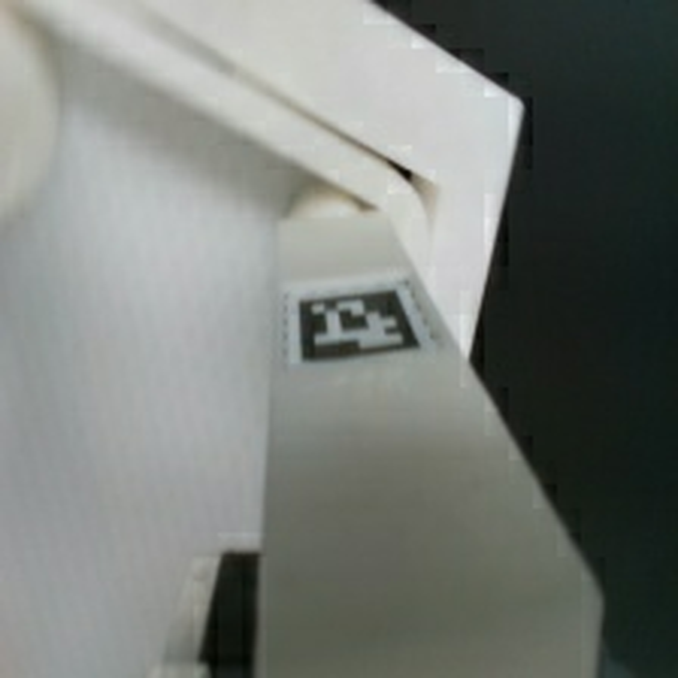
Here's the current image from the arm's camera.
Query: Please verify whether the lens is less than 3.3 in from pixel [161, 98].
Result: Nope
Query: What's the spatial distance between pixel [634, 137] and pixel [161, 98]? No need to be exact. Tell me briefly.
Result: Around 7 in.
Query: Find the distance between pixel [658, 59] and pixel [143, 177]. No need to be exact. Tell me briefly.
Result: Around 7 in, point to point.
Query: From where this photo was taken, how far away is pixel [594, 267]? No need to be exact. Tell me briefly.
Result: Roughly 7 in.
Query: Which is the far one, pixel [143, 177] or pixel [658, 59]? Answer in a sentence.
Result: Pixel [658, 59] sits farther back.
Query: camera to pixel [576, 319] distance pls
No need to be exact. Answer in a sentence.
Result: It's roughly 8 in from the lens.
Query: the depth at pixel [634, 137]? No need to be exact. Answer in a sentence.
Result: That's 7 in.
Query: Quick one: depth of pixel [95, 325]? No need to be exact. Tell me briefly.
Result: Approximately 6 in.
